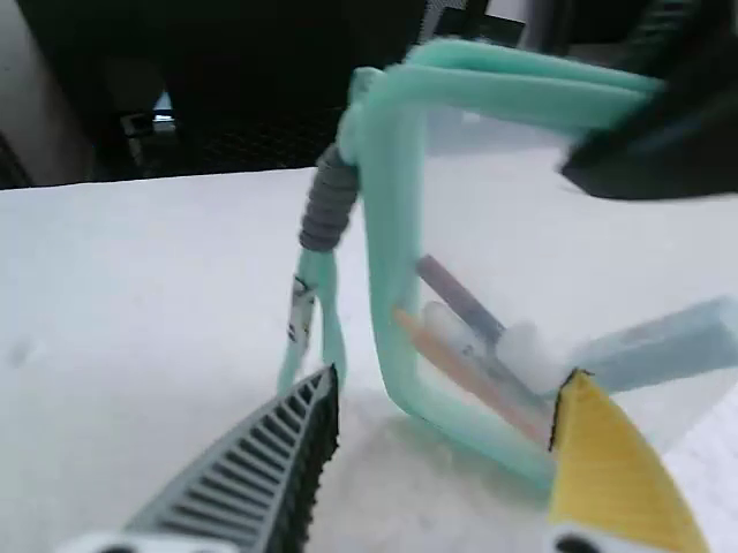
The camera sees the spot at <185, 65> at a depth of 63.7 cm.
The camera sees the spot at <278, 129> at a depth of 72.1 cm.
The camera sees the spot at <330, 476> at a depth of 26.9 cm.
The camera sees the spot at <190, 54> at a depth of 62.7 cm.
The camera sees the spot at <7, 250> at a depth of 38.4 cm.
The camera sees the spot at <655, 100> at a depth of 11.0 cm.
